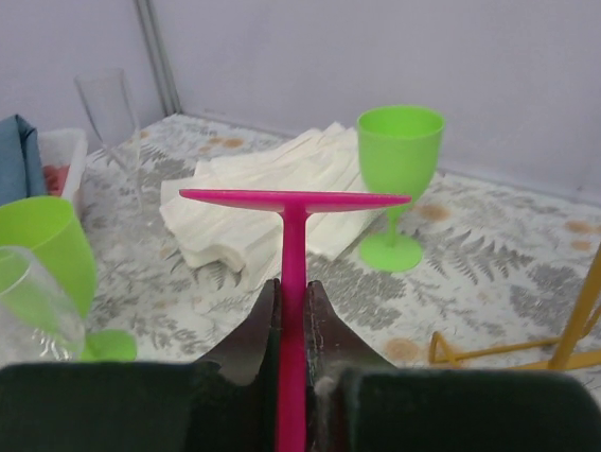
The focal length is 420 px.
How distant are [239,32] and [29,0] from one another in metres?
0.344

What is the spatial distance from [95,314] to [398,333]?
325 mm

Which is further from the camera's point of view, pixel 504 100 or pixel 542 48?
pixel 504 100

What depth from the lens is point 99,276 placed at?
0.503 metres

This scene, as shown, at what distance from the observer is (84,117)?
0.815m

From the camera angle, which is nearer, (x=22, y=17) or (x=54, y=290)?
(x=54, y=290)

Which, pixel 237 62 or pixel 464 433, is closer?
pixel 464 433

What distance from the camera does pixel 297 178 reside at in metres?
0.558

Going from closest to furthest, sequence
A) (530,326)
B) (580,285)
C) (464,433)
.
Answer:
(464,433) < (530,326) < (580,285)

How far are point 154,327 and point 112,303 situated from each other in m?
0.069

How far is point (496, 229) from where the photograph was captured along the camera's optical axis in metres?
0.528

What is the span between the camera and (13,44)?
68.1cm

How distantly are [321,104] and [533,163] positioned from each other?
362 mm

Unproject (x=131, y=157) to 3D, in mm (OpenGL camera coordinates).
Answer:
(-209, 85, -513)

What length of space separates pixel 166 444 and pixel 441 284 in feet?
1.509

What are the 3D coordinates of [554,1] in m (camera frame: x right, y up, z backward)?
(0.302, 0.266, -0.498)

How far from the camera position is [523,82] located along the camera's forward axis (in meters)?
0.561

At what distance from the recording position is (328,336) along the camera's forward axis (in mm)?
93

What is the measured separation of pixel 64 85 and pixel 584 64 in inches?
32.67

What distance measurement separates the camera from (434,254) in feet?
1.638

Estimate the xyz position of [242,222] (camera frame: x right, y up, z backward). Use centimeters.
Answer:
(-6.8, 0.4, -48.3)

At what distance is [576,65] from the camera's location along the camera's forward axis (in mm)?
520

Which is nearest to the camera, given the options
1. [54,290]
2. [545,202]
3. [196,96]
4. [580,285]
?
[54,290]
